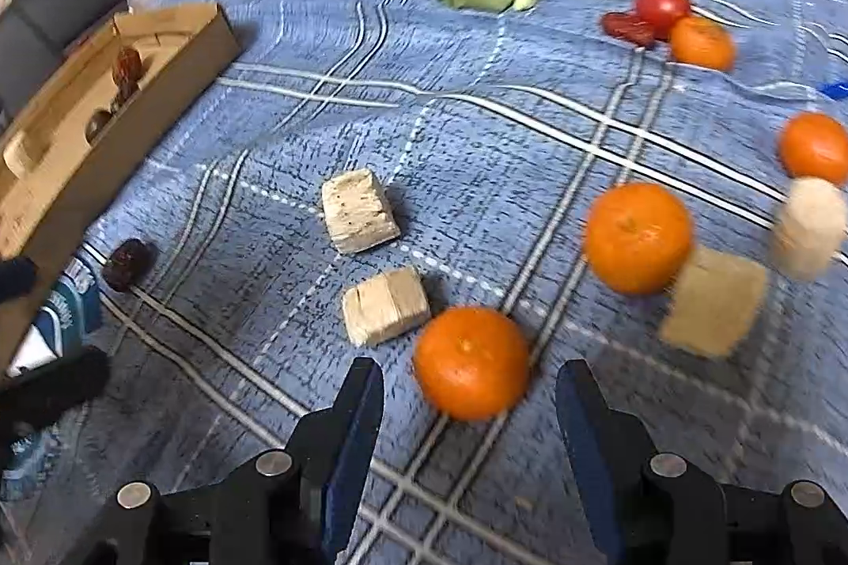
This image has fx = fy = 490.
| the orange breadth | 3.4 centimeters. |
